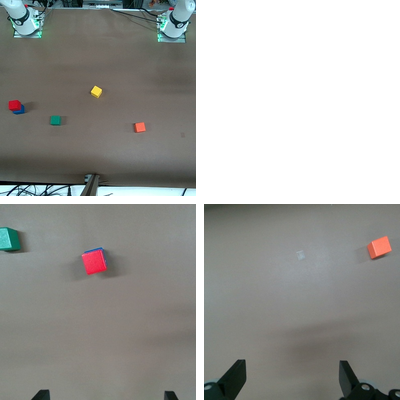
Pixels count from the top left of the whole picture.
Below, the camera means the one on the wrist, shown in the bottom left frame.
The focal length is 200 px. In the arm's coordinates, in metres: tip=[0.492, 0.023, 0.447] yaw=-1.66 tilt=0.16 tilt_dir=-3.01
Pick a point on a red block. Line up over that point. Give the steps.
Red block: pixel (94, 262)
Where the gripper would land: (111, 305)
Offset right in the picture ≈ -0.038 m
Offset up in the picture ≈ 0.120 m
Picture right, in the arm's axes = (cos(yaw), sin(yaw)) = (cos(-1.66), sin(-1.66)) = (-0.089, -0.996)
Picture up, in the arm's axes = (-sin(yaw), cos(yaw)) = (0.996, -0.089)
Move = offset right × picture right + offset up × picture up = -0.038 × (-0.089, -0.996) + 0.120 × (0.996, -0.089) = (0.123, 0.027) m
Target = tip + move = (0.492, 0.023) + (0.123, 0.027) = (0.615, 0.050) m
Distance to move = √(0.123² + 0.027²) = 0.126 m
Already lined up (within 0.02 m)? 0.126 ≥ 0.02, so no
